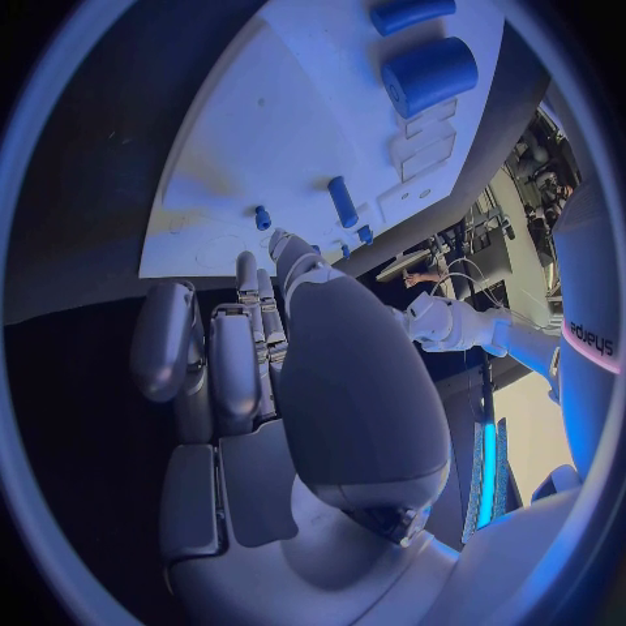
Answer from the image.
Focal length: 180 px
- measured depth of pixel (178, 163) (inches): 3.1
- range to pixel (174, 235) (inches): 5.3
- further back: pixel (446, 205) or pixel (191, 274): pixel (446, 205)
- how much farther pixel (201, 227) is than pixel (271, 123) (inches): 2.2
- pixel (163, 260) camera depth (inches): 6.0
